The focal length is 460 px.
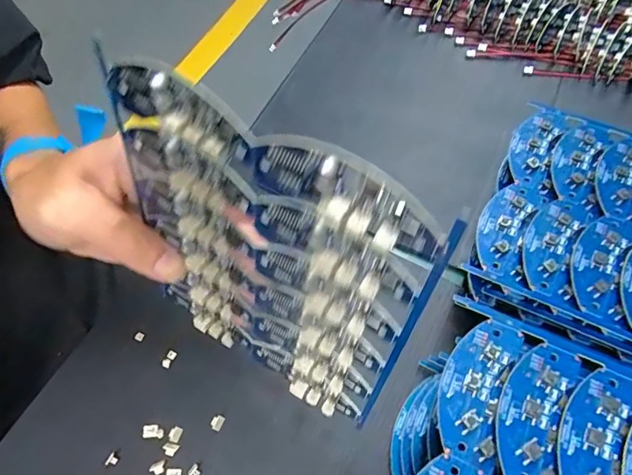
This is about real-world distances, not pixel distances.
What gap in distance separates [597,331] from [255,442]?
0.196 metres

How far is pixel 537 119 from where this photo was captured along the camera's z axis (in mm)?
302

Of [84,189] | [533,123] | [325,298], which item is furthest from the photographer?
[533,123]

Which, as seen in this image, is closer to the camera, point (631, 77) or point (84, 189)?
point (84, 189)

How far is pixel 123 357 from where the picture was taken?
0.951 ft

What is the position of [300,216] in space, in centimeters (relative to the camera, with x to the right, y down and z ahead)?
(-0.5, -0.7, 15.4)

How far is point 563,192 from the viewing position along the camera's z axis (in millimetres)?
276

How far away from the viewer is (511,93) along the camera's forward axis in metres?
0.420

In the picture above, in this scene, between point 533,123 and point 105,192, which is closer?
point 105,192

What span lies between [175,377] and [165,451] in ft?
0.135

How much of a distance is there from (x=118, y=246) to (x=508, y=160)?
0.774 feet

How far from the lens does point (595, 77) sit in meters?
0.399

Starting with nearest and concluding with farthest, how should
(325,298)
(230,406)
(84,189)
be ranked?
(325,298) < (84,189) < (230,406)

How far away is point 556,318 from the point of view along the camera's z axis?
24.7 centimetres

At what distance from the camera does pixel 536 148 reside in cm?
29.1

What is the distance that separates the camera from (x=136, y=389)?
280mm

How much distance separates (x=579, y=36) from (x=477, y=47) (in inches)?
3.48

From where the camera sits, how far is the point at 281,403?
27.6 cm

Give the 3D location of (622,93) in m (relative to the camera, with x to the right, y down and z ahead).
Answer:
(0.265, -0.125, 0.399)

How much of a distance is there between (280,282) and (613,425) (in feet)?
0.510

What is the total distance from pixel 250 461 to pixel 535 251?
0.654 feet

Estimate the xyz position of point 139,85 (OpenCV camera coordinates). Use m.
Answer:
(-0.061, -0.053, 0.160)

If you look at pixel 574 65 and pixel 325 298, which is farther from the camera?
pixel 574 65
